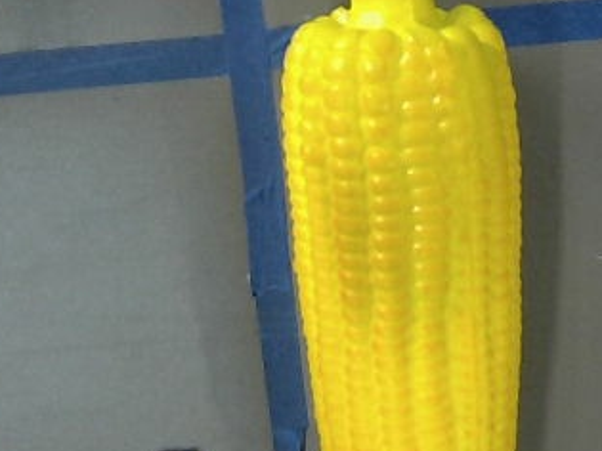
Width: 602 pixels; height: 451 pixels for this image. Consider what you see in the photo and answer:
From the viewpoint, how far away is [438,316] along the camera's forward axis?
18.2 cm

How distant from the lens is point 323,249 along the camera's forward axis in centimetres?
18.5

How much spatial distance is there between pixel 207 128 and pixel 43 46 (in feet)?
0.138

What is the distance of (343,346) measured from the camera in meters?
0.190

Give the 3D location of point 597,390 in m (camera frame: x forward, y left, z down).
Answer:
(0.236, -0.079, 0.045)

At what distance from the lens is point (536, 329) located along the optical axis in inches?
9.07

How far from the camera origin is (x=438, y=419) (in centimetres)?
19.0

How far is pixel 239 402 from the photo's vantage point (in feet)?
0.793

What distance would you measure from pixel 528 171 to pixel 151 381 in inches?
4.38

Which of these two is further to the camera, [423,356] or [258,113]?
[258,113]

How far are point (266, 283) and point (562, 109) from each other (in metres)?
0.086

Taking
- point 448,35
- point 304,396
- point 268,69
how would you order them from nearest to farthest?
point 448,35, point 268,69, point 304,396

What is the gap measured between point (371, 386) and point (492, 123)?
0.061 meters

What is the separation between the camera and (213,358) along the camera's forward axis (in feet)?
0.780

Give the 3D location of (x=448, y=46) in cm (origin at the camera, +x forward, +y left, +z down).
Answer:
(16.9, -2.9, -3.5)

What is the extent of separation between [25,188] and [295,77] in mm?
81

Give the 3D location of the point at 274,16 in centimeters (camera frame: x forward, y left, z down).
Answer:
(20.7, 0.6, -4.9)

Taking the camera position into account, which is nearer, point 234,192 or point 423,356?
point 423,356

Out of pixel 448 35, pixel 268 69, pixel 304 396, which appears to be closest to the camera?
pixel 448 35

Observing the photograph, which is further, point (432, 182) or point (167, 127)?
point (167, 127)

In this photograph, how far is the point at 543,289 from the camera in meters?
0.227

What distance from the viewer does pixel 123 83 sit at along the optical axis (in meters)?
0.215
